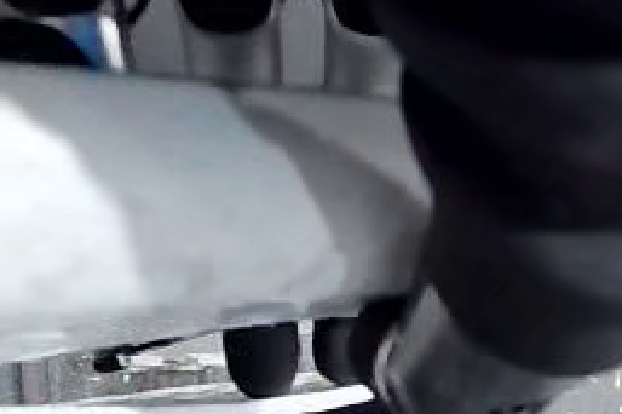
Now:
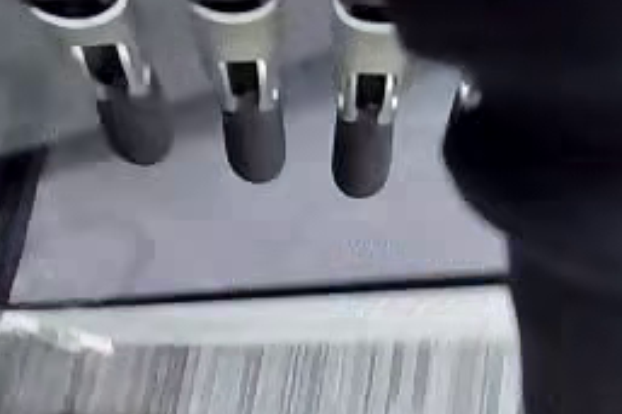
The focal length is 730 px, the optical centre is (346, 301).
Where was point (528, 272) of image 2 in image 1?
on the gripper
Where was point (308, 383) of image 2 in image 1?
hidden
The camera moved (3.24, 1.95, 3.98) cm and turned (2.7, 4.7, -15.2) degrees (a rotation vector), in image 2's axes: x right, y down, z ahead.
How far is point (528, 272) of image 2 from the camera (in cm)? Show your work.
Match in image 1: it moves with the camera, so can't triangulate
Estimated depth ~ 6.5 cm
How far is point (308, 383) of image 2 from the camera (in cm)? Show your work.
Match in image 1: hidden, so can't triangulate
Estimated depth ~ 94.5 cm
